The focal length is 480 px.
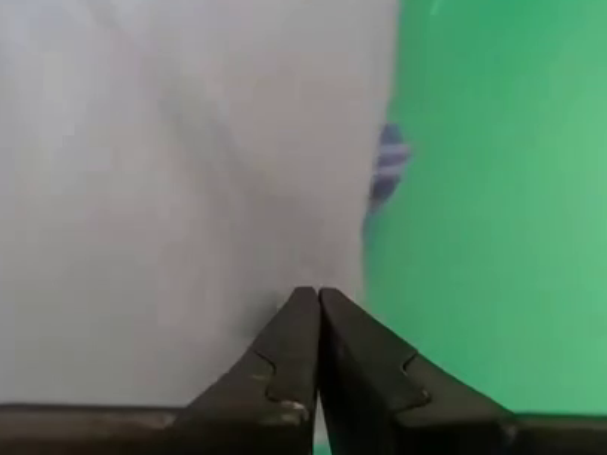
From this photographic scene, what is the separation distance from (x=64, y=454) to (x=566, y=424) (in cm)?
3.7

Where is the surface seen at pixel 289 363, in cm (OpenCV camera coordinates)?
(-0.2, 2.0, 7.0)

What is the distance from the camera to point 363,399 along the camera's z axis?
69 mm

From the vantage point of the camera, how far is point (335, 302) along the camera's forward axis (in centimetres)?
9.7

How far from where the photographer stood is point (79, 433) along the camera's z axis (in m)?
0.034

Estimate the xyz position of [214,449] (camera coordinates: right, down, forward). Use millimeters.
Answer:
(-7, 16, 35)

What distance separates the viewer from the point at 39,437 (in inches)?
1.32

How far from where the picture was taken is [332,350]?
8.5 centimetres

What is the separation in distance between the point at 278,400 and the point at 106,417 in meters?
0.029

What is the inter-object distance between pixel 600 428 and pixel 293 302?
0.065 meters

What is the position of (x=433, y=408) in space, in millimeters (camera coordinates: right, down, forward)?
(16, 22, 59)

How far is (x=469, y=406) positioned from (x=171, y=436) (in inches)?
1.57

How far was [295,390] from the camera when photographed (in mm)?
62

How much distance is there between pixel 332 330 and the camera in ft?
0.279

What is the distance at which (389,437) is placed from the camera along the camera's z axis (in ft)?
0.195

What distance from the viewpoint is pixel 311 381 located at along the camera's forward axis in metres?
0.067
